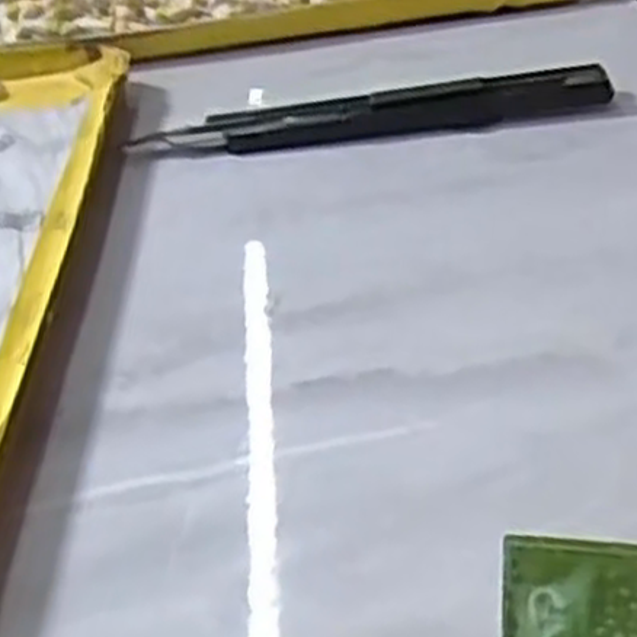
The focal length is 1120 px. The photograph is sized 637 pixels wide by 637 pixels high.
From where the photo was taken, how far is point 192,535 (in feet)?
0.75

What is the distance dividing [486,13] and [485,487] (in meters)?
0.21

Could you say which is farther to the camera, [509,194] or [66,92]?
[66,92]

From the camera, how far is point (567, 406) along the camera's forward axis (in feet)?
0.79

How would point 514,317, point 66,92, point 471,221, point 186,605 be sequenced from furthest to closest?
point 66,92 > point 471,221 > point 514,317 > point 186,605

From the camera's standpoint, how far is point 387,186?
0.32 m

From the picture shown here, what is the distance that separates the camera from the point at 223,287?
288mm

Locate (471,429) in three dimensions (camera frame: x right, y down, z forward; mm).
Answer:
(33, 24, 240)

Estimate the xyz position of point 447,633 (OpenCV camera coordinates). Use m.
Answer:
(0.023, 0.057, 0.204)

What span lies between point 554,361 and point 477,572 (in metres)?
0.06

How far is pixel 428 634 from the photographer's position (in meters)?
0.20

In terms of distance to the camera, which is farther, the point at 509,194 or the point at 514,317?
the point at 509,194

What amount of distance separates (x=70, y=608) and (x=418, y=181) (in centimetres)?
15.5

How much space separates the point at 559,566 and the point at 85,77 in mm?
242

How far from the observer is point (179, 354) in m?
0.27

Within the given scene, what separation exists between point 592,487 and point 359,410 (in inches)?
2.14

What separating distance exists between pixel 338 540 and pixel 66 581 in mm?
53

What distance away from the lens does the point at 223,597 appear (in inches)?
8.50

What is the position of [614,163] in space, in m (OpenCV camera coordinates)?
(0.084, -0.044, 0.311)

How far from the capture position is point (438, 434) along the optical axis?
0.24 m

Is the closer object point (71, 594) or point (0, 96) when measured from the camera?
point (71, 594)

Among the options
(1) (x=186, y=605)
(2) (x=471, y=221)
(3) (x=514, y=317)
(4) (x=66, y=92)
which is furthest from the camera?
(4) (x=66, y=92)

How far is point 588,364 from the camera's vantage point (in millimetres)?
250
